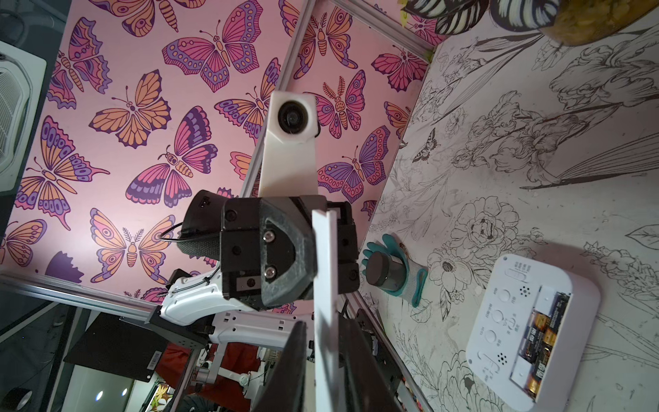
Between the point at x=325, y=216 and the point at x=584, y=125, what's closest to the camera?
I'd say the point at x=325, y=216.
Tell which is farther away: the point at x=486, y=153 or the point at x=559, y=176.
The point at x=486, y=153 is further.
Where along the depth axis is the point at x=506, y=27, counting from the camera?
It's 24.4 centimeters away.
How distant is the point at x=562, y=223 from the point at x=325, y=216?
Best guess: 33.2 centimeters.
